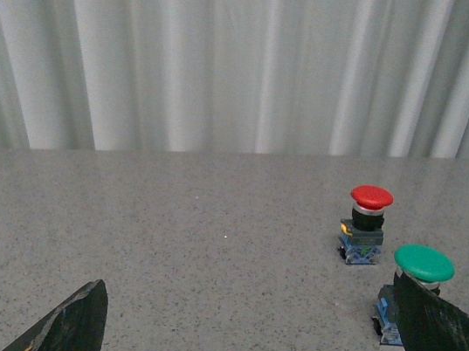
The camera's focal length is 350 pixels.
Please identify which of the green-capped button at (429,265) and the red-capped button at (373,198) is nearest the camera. The green-capped button
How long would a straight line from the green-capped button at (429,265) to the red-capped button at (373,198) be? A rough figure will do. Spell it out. Four inches
